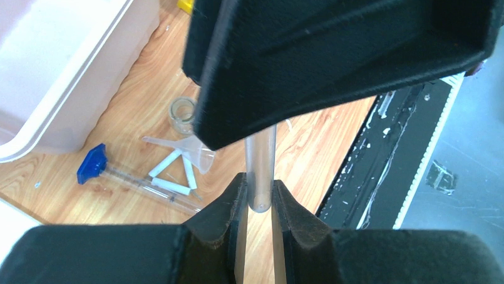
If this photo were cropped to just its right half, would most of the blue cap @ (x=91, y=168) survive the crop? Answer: No
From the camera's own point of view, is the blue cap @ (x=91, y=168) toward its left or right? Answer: Left
